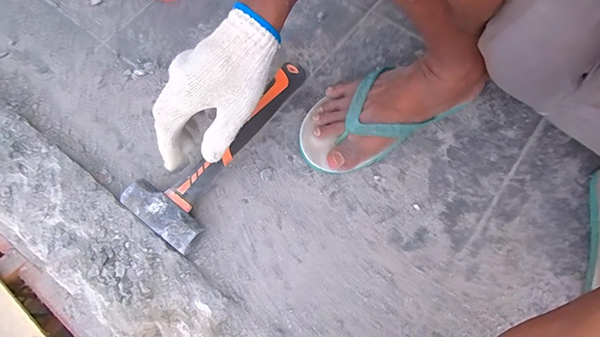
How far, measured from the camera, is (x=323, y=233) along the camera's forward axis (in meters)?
0.44

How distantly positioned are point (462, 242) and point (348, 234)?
13.7 centimetres

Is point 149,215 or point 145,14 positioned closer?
point 149,215

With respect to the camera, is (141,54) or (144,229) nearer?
(144,229)

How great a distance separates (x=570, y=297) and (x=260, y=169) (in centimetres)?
39.4

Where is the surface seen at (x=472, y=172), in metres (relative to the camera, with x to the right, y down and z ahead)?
(0.225, 0.005, 0.470)

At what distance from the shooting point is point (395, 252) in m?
0.43

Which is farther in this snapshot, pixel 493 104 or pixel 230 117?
pixel 493 104

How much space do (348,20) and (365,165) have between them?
24.5 centimetres

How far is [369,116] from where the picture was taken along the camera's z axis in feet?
1.49

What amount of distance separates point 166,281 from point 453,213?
349 millimetres

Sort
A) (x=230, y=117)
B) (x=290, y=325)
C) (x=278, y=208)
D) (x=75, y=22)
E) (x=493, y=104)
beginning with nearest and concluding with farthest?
(x=230, y=117) → (x=290, y=325) → (x=278, y=208) → (x=493, y=104) → (x=75, y=22)

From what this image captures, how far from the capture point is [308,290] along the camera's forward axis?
41.5 centimetres

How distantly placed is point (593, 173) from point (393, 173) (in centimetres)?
25.3

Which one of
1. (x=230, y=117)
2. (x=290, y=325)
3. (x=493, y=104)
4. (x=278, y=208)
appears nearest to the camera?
(x=230, y=117)

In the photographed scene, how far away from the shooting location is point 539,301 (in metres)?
0.41

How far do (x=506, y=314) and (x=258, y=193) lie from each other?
31.9 centimetres

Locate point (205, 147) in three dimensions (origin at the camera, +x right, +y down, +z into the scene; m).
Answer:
(-0.096, -0.021, 0.364)

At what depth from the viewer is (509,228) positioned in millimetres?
441

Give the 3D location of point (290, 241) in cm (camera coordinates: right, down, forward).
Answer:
(-1.1, 8.9, 44.0)

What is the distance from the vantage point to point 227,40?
34.0cm

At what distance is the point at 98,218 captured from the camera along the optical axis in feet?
1.43

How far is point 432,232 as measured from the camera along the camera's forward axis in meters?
0.44
